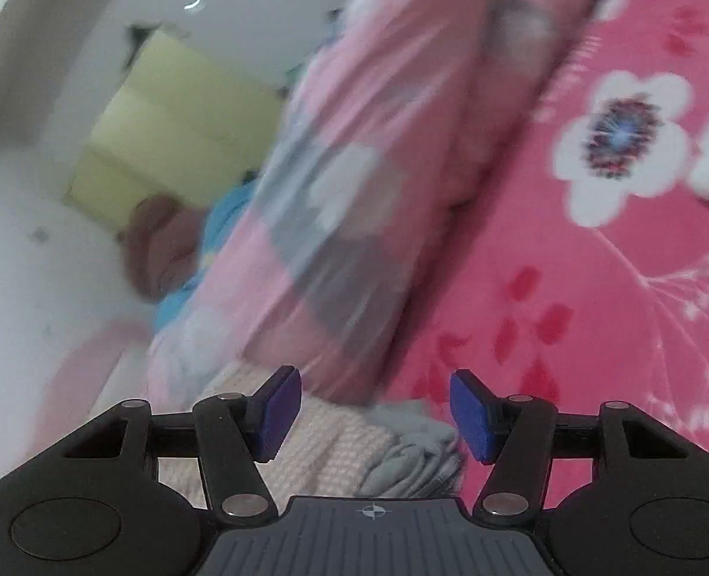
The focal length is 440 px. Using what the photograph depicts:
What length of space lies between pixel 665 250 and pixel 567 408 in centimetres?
17.4

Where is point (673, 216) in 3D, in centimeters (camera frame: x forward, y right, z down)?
(33.8, 30.5, -6.7)

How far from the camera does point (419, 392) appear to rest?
0.553 meters

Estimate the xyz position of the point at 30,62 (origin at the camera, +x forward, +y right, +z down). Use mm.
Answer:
(1835, -1962, -1313)

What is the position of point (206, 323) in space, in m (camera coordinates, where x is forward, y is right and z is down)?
(0.635, -0.223, 0.054)

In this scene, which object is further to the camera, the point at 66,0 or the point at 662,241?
the point at 66,0

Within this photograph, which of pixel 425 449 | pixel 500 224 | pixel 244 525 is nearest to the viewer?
pixel 244 525

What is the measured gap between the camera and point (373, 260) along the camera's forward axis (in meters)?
0.611

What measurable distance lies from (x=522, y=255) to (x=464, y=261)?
0.119m

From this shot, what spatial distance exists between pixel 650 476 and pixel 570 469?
0.971 feet

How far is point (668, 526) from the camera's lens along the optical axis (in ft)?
0.156

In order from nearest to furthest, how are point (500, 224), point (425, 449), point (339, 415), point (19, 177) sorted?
point (425, 449), point (339, 415), point (500, 224), point (19, 177)

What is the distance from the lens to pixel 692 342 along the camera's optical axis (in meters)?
0.268

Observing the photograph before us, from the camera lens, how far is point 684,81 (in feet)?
1.251

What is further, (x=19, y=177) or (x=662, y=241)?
(x=19, y=177)

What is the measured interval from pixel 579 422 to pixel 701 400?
10.00 inches

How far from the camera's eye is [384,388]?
2.074 ft

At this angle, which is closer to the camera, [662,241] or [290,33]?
[662,241]

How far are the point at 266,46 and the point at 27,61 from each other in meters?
1.511

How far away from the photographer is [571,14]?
60.2 cm

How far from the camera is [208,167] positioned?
6.845 ft

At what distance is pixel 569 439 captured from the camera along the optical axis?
3.46 inches

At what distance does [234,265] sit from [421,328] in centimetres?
28.4
